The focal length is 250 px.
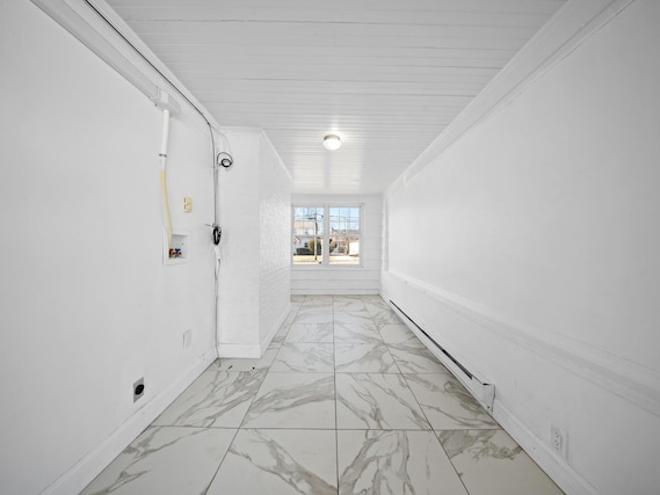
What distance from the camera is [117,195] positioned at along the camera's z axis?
140cm

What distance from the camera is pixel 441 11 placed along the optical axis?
4.06 feet

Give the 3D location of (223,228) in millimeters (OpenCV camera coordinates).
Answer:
(-1104, -191, 2579)

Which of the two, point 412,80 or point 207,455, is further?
point 412,80

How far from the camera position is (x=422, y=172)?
331cm

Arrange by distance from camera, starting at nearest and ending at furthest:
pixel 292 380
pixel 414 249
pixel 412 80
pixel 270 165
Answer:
1. pixel 412 80
2. pixel 292 380
3. pixel 270 165
4. pixel 414 249

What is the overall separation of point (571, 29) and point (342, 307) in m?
4.22

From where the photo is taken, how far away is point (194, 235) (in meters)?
2.19

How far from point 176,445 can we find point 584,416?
2127 mm

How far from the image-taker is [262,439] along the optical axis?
4.97ft

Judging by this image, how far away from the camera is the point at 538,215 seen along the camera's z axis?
54.8 inches

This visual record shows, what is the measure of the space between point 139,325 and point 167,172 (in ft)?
3.50

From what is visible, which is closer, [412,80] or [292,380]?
[412,80]

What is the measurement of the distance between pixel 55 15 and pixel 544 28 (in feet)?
7.65

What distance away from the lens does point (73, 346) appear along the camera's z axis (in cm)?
117

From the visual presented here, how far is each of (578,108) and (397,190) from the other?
3.39 metres

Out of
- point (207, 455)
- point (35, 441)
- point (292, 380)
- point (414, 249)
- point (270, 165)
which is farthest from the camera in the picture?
point (414, 249)

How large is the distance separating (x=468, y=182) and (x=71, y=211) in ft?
8.64

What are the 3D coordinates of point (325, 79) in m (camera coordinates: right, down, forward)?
(-0.03, -1.19, 1.76)

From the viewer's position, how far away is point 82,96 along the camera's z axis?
121cm

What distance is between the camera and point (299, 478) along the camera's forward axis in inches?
49.9

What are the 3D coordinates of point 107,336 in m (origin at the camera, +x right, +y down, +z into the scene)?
(-1.19, 0.48, 1.34)

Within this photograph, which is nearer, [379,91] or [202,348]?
[379,91]
